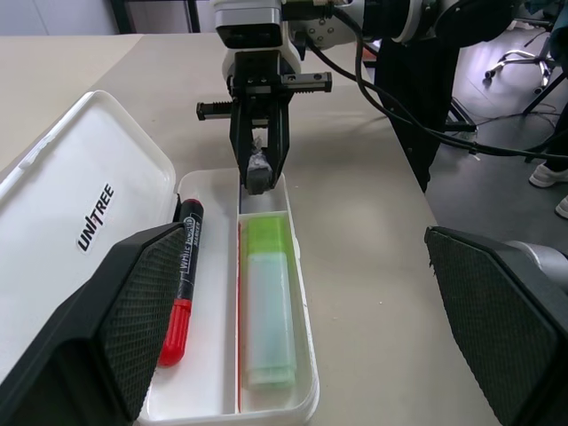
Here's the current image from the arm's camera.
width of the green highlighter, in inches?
1.0
